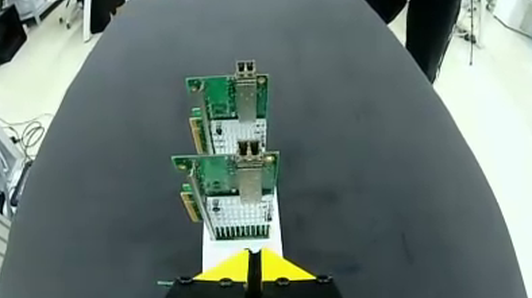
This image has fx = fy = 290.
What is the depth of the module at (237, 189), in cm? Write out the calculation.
Physical span ≈ 7.1 cm
Edges: (181, 192), (276, 187)
Span in pixels = sqrt((276 - 181)^2 + (192 - 187)^2) = 95 px
Depth = focal length * physical span / span in pixels = 290 * 7.1 / 95 = 21.7 cm
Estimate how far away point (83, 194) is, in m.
0.309
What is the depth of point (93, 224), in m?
0.286
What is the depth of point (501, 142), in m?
1.414
